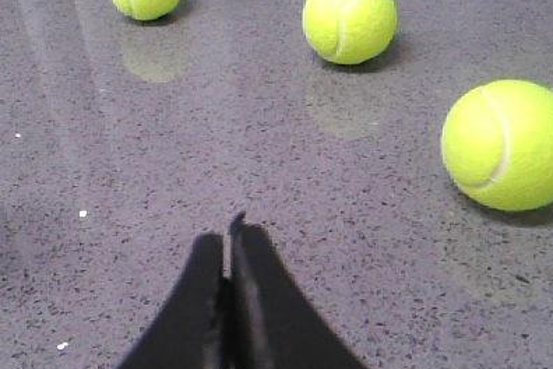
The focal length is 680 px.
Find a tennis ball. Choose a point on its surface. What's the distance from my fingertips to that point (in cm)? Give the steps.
Where the fingertips would meet: at (233, 280), depth ≈ 11.7 cm
Tennis ball: at (513, 144), depth ≈ 31.9 cm
Forward = object depth − fingertip depth = 31.9 − 11.7 = 20.2 cm
Right of the fingertips ≈ 13.1 cm
Down from the fingertips ≈ -0.9 cm
Distance = √(forward² + right² + down²) = √(20.2² + 13.1² + (-0.9)²) = 24.1 cm
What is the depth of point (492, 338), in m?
0.283
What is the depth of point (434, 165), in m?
0.388
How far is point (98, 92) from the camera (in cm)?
50.8
